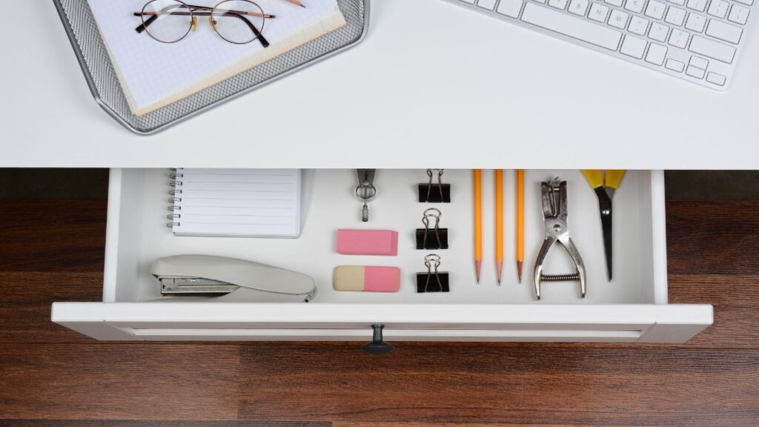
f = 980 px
How far does the camera sit from the yellow pencil at column 478, row 223? Answer in centimeters. Number only. -> 88.3
how far away is the stapler at column 230, row 280 from the camera in this shot
Answer in centimeters. Number only. -> 84.8
what is distance between the scissors at column 605, row 206 and the spiral notebook at column 235, row 202
Answer in centimeters. Number only. -> 33.3
The spot at column 611, row 144 and the scissors at column 605, row 206: how much farther off is the second one? Answer in centimeters. Number only. -> 12.6
Work out whether the spot at column 296, row 124 or the spiral notebook at column 235, row 202 is the more distant one. -> spiral notebook at column 235, row 202
